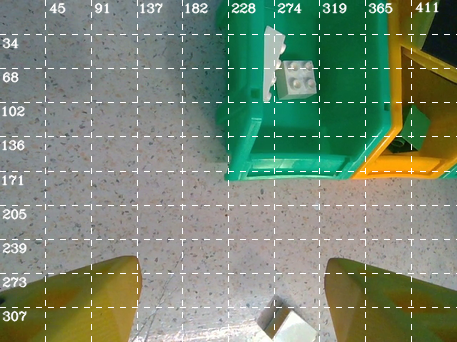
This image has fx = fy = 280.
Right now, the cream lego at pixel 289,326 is 197 mm from the gripper tips.
